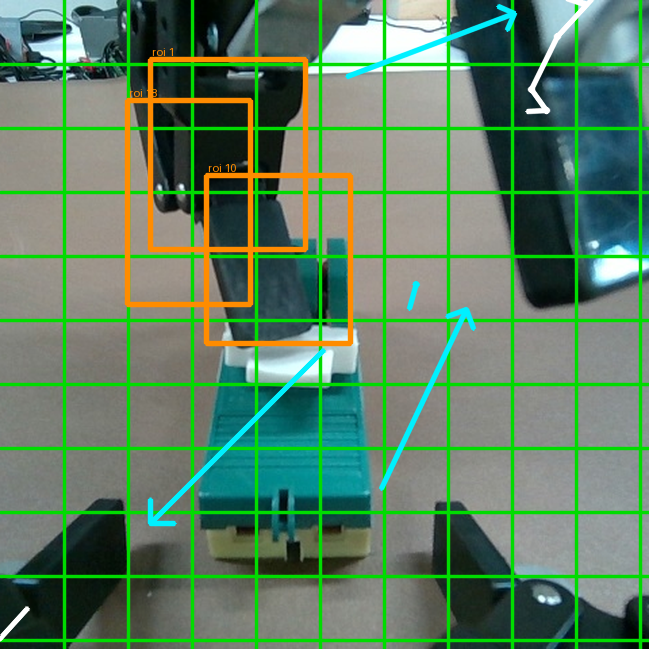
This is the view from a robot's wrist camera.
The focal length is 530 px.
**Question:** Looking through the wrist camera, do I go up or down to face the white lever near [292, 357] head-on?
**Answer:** Up.

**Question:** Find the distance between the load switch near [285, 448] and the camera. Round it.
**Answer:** Approx. 5 inches.

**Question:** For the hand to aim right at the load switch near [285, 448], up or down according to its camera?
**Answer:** Up.

